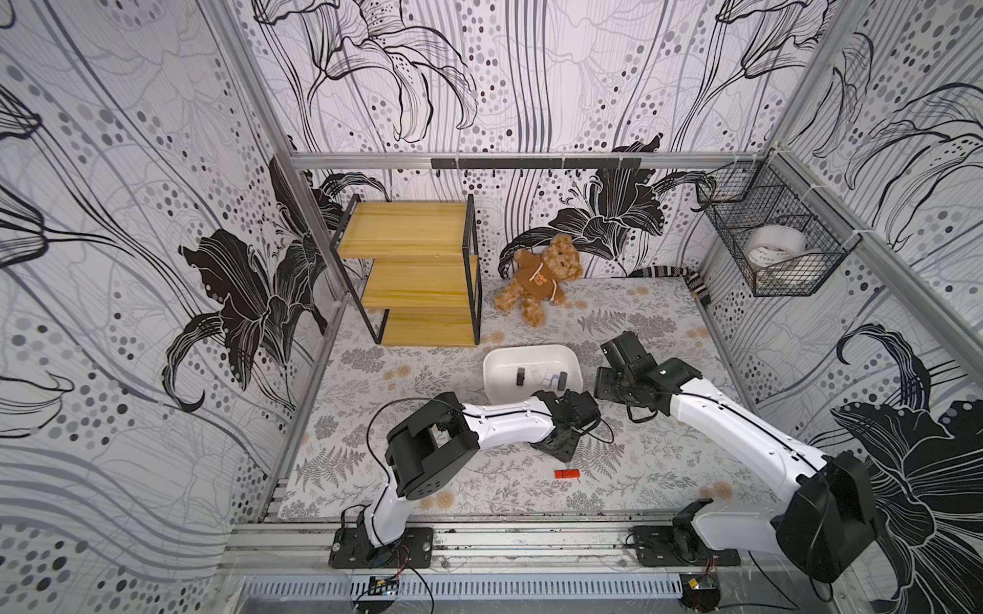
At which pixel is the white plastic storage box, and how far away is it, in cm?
(512, 371), 102.0 cm
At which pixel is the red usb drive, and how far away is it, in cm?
(574, 473), 84.4 cm
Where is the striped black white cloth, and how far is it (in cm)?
(694, 279), 123.3 cm
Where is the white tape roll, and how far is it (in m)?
(766, 243), 0.751 m
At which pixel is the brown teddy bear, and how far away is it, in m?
(539, 277), 1.120 m
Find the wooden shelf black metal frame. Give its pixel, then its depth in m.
(415, 278), 1.015 m
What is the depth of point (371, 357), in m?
1.058
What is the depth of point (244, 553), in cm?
76.4
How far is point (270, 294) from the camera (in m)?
0.890
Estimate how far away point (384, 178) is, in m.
0.994
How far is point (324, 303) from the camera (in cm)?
116.2
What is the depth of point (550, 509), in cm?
80.2
